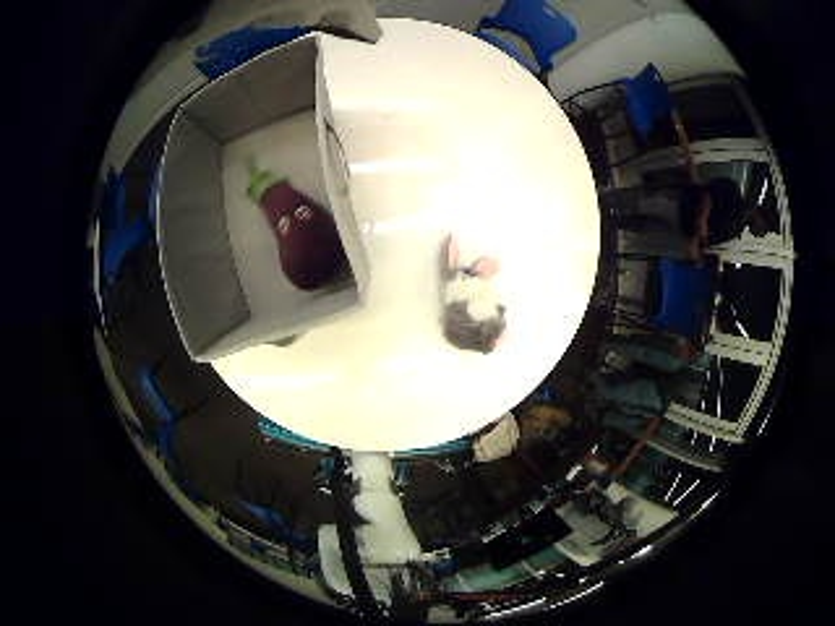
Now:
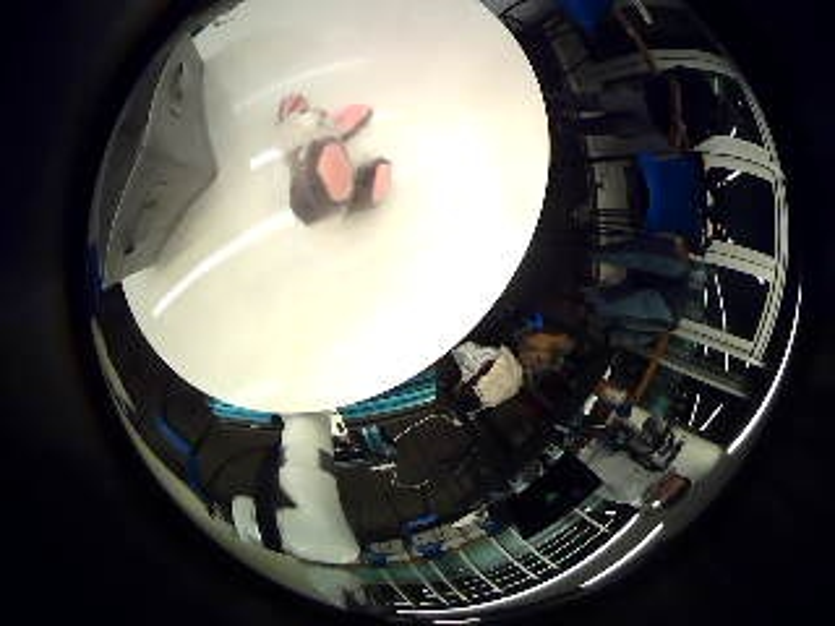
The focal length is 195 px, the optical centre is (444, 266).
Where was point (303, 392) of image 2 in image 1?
[390, 438]
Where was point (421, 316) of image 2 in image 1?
[488, 398]
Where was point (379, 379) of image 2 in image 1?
[446, 434]
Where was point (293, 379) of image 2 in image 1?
[387, 429]
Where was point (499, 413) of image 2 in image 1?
[487, 468]
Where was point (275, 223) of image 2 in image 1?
[420, 332]
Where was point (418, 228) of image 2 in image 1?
[505, 345]
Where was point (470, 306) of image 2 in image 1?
[517, 393]
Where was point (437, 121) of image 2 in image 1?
[533, 273]
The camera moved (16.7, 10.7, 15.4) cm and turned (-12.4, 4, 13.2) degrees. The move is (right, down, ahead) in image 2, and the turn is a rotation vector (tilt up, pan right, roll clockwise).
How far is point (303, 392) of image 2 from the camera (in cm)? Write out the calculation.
Match in image 1: (390, 438)
Lens distortion: too large to triangulate
Depth ≈ 23.7 cm
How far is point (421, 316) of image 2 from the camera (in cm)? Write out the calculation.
Match in image 1: (488, 398)
Lens distortion: too large to triangulate
Depth ≈ 30.5 cm
